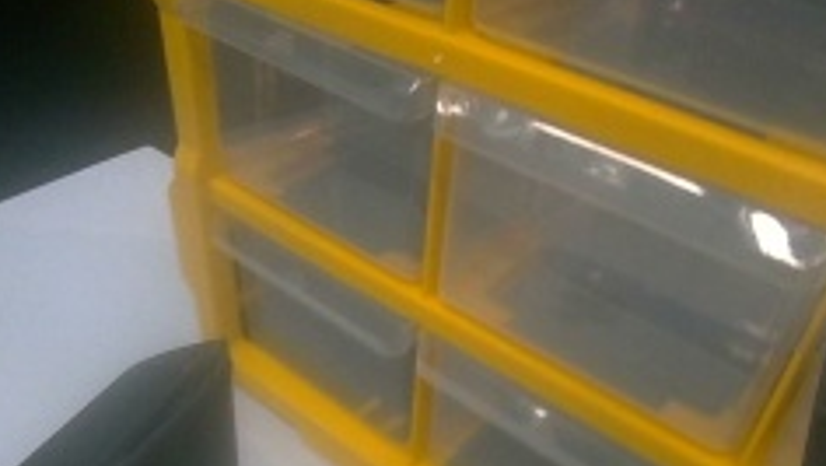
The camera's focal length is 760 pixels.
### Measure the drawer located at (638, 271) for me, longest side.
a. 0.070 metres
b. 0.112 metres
b. 0.112 metres

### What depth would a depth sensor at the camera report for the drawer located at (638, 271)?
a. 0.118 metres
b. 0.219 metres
b. 0.219 metres

